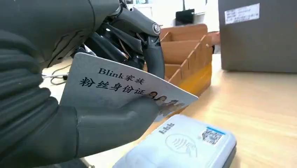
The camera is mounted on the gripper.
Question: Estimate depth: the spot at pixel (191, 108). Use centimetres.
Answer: 28.8 centimetres.

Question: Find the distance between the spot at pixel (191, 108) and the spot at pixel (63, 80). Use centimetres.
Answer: 50.6 centimetres.

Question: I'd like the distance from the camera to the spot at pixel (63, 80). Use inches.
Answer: 22.6 inches.

